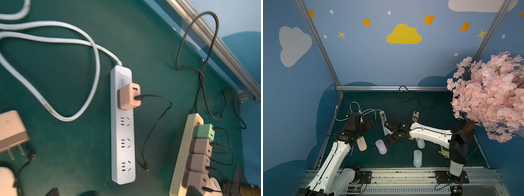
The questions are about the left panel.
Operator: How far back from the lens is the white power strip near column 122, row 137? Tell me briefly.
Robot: The white power strip near column 122, row 137 is at a depth of 10.5 in.
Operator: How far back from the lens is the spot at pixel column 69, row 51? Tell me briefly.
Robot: The spot at pixel column 69, row 51 is at a depth of 10.7 in.
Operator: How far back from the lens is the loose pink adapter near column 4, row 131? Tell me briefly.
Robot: The loose pink adapter near column 4, row 131 is at a depth of 6.7 in.
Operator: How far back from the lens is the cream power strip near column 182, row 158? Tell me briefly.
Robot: The cream power strip near column 182, row 158 is at a depth of 14.7 in.
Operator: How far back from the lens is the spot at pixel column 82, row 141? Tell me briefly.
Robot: The spot at pixel column 82, row 141 is at a depth of 9.7 in.
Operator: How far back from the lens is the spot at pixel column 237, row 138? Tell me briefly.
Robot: The spot at pixel column 237, row 138 is at a depth of 25.3 in.
